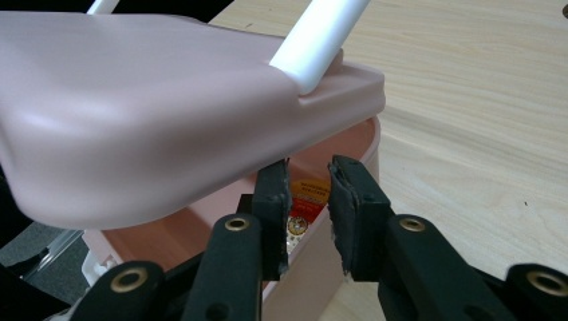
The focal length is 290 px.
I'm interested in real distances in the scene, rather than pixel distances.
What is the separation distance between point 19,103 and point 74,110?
14 millimetres

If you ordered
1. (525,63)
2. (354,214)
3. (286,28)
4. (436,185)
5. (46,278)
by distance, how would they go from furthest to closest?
(46,278), (286,28), (525,63), (436,185), (354,214)

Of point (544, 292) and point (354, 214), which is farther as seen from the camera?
point (354, 214)

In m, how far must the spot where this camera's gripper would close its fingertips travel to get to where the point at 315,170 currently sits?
0.159

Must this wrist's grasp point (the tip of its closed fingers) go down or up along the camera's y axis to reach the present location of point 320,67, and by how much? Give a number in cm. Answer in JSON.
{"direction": "up", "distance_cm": 3.6}

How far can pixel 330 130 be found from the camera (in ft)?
0.399

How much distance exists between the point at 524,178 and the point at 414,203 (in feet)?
0.295

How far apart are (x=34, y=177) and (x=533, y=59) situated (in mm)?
414

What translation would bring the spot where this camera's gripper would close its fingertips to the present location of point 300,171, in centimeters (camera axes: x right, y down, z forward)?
(0.8, 0.5, 16.8)

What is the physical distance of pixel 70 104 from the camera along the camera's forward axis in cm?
6.3

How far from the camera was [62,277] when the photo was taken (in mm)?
1138

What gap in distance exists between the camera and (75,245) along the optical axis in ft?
3.963

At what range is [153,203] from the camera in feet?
0.230

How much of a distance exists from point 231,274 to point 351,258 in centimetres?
3.7

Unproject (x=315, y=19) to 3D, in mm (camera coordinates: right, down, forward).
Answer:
(10, -44, 91)

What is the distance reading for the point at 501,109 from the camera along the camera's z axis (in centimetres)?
28.4

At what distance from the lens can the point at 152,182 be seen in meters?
0.068

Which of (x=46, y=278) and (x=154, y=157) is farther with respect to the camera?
(x=46, y=278)

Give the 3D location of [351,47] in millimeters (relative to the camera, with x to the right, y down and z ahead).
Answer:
(95, -157, 404)

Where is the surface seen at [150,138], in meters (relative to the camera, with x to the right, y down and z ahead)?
(-0.030, -0.005, 0.065)

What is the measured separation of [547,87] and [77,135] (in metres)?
0.378

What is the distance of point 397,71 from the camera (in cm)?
35.4

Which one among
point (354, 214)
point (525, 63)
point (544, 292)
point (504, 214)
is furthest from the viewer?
point (525, 63)

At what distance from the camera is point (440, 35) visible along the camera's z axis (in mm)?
366

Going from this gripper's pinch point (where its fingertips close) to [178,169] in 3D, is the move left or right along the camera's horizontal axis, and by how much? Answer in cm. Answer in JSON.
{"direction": "left", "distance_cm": 3.5}

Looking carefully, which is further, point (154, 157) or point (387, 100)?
point (387, 100)

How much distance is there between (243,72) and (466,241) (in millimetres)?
232
